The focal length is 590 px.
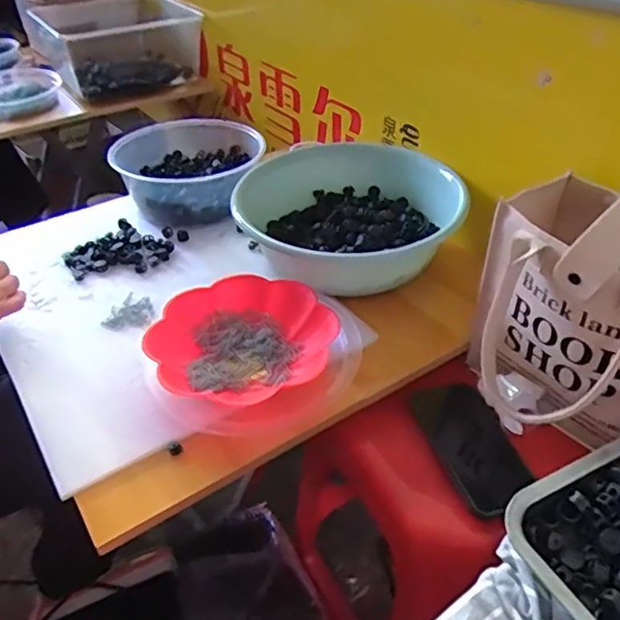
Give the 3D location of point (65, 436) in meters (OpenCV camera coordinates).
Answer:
(-0.236, 0.122, 0.572)

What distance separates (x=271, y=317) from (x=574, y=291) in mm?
326

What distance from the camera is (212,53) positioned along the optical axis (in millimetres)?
1285

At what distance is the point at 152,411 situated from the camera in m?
0.610

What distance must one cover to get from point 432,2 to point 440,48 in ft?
0.300

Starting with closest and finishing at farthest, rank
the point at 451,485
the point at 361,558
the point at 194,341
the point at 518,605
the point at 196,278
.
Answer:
the point at 518,605 < the point at 451,485 < the point at 194,341 < the point at 196,278 < the point at 361,558

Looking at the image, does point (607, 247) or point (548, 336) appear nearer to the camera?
point (607, 247)

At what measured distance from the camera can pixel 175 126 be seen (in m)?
0.998

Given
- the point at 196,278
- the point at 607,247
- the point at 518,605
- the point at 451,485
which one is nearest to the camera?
the point at 518,605

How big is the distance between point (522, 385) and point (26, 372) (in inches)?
21.02

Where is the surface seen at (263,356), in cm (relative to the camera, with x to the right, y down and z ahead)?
(-5.1, 5.2, 65.4)

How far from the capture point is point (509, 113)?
1341 mm

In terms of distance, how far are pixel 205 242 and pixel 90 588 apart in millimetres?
490

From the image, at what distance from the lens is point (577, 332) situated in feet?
1.819

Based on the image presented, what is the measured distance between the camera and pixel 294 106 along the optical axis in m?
1.088

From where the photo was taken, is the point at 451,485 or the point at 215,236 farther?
the point at 215,236

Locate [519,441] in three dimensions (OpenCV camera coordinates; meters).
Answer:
(0.221, 0.139, 0.628)

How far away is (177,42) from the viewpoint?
52.33 inches

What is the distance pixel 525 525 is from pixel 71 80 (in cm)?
123.2

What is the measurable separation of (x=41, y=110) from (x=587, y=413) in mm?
1083

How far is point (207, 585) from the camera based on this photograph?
2.500 feet

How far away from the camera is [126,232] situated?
0.856 m

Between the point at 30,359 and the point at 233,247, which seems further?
the point at 233,247
